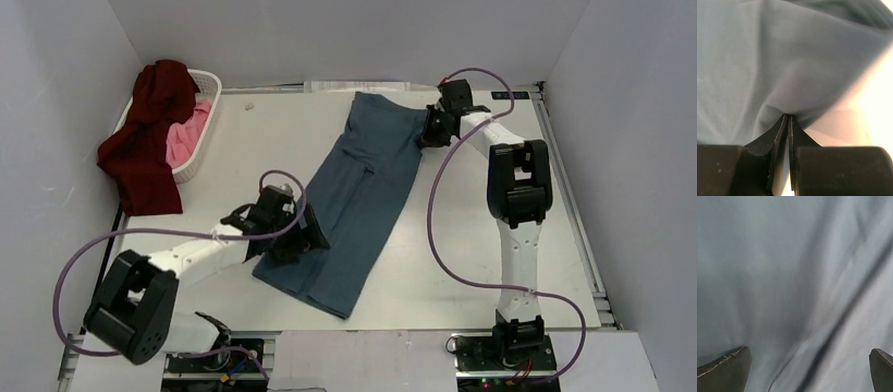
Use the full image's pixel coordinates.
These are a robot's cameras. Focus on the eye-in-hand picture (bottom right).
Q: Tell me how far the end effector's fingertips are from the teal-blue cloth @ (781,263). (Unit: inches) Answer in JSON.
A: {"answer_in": 2.3}
